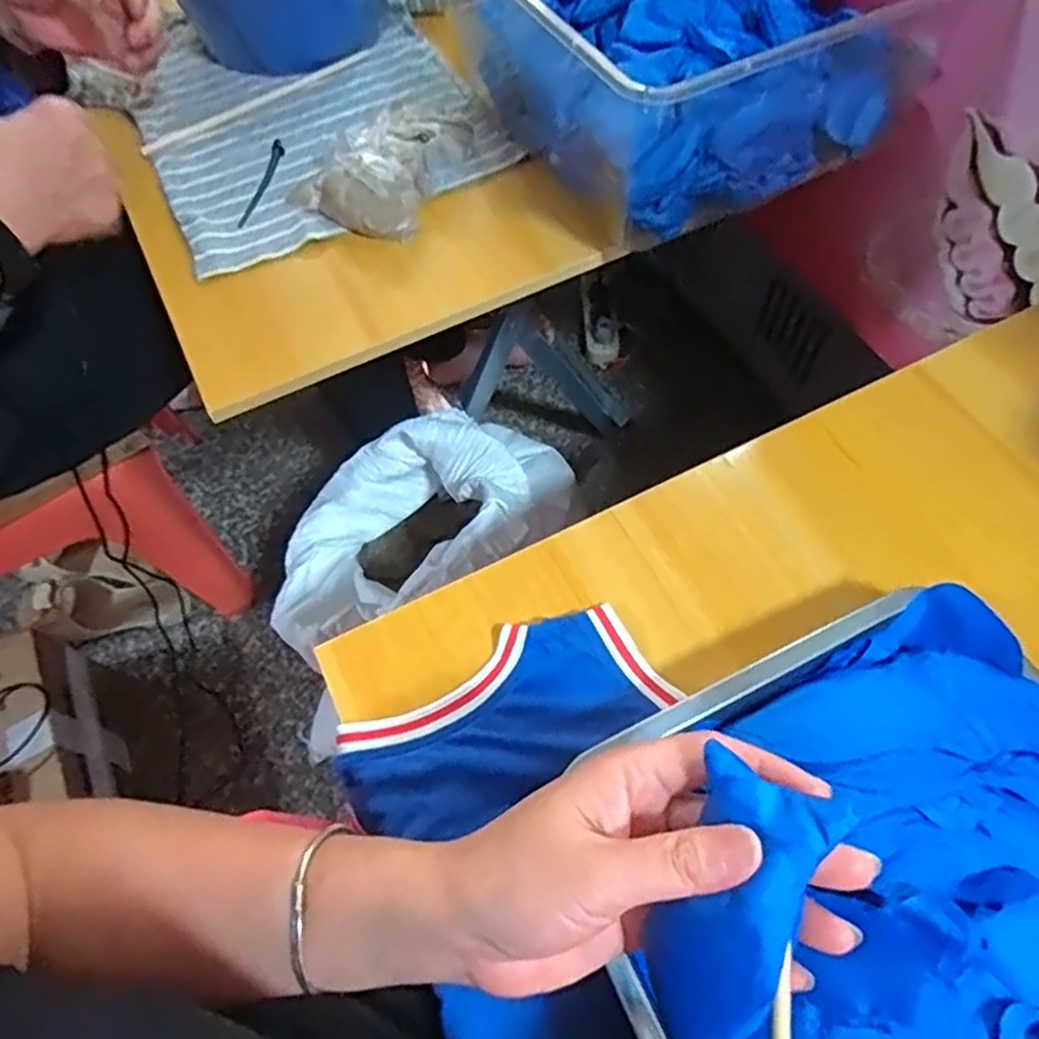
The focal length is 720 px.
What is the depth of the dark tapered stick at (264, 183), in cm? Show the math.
Endpoints: (280, 139), (241, 228)
Real size ≈ 8.0 cm
Apparent size = sqrt((280 - 241)^2 + (228 - 139)^2) = 97 px
Depth = focal length * real size / apparent size = 720 * 8.0 / 97 = 59.4 cm
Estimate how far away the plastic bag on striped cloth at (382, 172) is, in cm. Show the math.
Endpoints: (424, 106), (343, 228)
Real size ≈ 11.8 cm
Apparent size = sqrt((424 - 343)^2 + (228 - 106)^2) = 146 px
Depth = focal length * real size / apparent size = 720 * 11.8 / 146 = 58.2 cm
